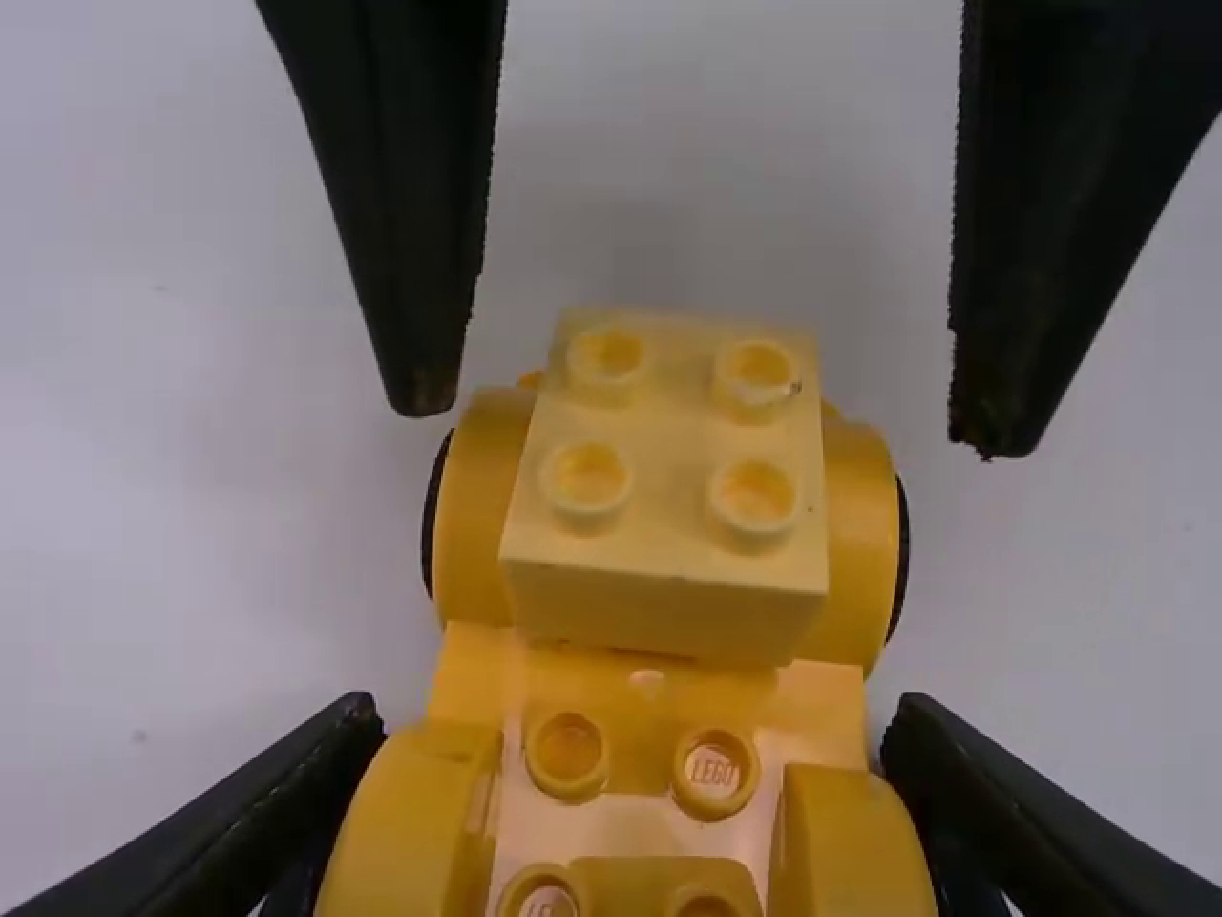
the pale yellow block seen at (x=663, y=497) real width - 32 mm
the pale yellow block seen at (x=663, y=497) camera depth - 78 mm
